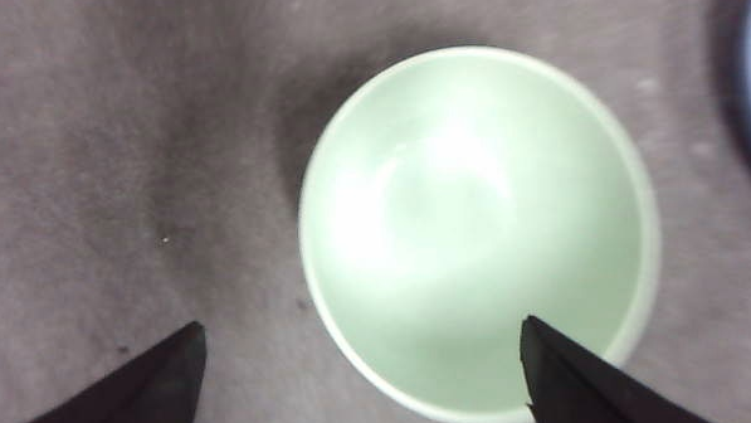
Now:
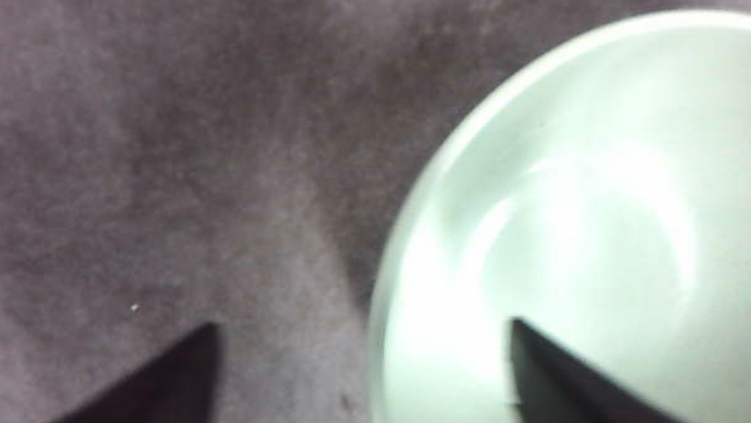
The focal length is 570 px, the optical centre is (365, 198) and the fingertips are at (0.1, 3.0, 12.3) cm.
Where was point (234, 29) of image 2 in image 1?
[227, 73]
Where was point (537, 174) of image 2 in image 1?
[410, 144]
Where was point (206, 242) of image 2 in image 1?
[211, 199]
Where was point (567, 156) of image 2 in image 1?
[428, 138]
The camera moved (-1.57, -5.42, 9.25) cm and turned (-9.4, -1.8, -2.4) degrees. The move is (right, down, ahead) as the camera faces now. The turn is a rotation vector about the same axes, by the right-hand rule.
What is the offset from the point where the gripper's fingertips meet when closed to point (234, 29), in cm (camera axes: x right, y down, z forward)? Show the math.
Match in image 1: (227, 73)
Lens distortion: small
Without the rotation = (227, 73) rotated by (9.4, 1.8, 2.4) degrees = (247, -34)
Disparity in y = -34 − 29 = -63 px
Pixels from centre = -34 − 198 = -232 px
Depth = (focal length × move down − pixels from centre × move ahead) / disparity = (570 × (-5.42) − (-232) × 9.25) / (-63) = (-3089.4 − (-2146)) / (-63) = -943.4 / (-63) = 15.0 cm
Right of the camera = (x − centre x) × depth / focal length = (234 − 365) × 15.0 / 570 = -3.4 cm
Down from the camera = (y − centre y) × depth / focal length = (29 − 198) × 15.0 / 570 = -4.4 cm
From the fingertips = (right, down, depth) − fingertips = (-3.4, -4.4, 15.0) − (0.1, 3.0, 12.3) = (-3.5, -7.4, 2.7) cm
Is that point where the fingertips would close? no
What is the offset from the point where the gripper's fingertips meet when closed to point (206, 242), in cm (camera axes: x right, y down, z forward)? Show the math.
Match in image 1: (211, 199)
Lens distortion: small
Without the rotation = (211, 199) rotated by (9.4, 1.8, 2.4) degrees = (230, 99)
Disparity in y = 99 − 242 = -143 px
Pixels from centre = 99 − 198 = -99 px
Depth = (focal length × move down − pixels from centre × move ahead) / disparity = (570 × (-5.42) − (-99) × 9.25) / (-143) = (-3089.4 − (-915.75)) / (-143) = -2173.65 / (-143) = 15.2 cm
Right of the camera = (x − centre x) × depth / focal length = (206 − 365) × 15.2 / 570 = -4.2 cm
Down from the camera = (y − centre y) × depth / focal length = (242 − 198) × 15.2 / 570 = 1.2 cm
From the fingertips = (right, down, depth) − fingertips = (-4.2, 1.2, 15.2) − (0.1, 3.0, 12.3) = (-4.3, -1.8, 2.9) cm
Is that point where the fingertips would close? no
